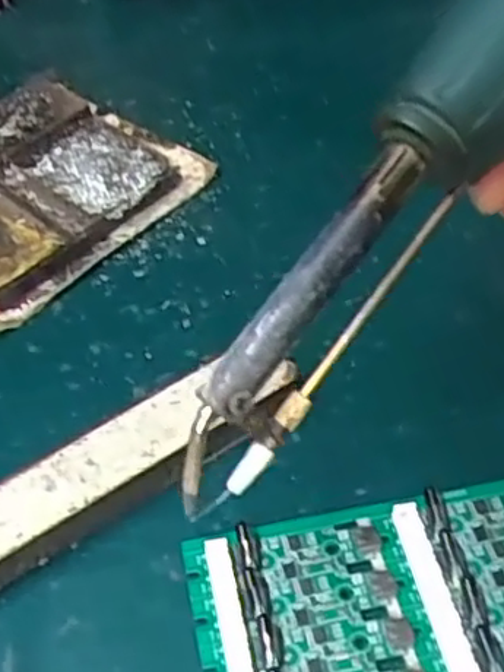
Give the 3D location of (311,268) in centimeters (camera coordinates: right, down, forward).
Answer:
(1.5, -1.7, 21.3)

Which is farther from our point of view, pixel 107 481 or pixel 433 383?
pixel 433 383

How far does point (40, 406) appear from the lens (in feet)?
1.04

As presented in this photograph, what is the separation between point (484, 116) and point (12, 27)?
1.290ft

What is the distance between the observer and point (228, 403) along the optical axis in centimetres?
20.7

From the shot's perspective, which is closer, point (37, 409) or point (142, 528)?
point (142, 528)

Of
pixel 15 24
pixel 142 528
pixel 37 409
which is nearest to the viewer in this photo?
pixel 142 528

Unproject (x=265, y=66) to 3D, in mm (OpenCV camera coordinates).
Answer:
(7, -150, 472)

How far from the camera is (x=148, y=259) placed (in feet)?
1.22

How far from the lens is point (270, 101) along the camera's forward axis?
1.493ft

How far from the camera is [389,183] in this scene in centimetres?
21.5

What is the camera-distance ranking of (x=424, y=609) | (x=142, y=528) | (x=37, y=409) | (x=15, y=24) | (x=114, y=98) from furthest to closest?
(x=15, y=24)
(x=114, y=98)
(x=37, y=409)
(x=142, y=528)
(x=424, y=609)

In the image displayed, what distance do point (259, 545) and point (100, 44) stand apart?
1.141 feet

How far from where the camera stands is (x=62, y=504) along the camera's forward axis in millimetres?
268

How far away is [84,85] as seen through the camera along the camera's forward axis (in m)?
0.47

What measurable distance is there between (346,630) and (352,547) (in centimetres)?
2.9

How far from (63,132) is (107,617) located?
0.807 feet

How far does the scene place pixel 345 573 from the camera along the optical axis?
26.5 cm

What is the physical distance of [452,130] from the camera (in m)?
0.21

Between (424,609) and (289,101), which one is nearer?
(424,609)

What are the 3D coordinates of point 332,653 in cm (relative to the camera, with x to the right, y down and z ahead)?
(2.4, 9.6, 24.7)

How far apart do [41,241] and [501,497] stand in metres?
0.22

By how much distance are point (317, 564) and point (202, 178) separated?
8.06 inches
